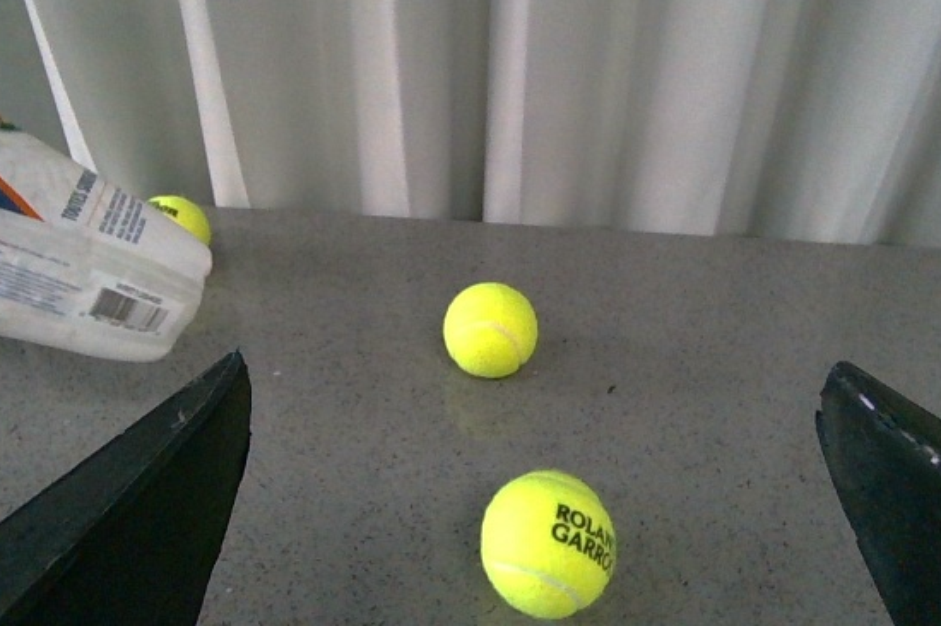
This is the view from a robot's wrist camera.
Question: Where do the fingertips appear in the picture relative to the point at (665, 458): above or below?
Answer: above

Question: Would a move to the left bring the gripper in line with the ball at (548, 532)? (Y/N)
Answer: N

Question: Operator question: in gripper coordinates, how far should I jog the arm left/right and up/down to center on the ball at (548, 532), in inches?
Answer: 1.2 inches to the right and 8.5 inches down

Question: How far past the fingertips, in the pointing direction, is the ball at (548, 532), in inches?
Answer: 5.0 inches

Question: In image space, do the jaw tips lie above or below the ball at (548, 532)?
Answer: above

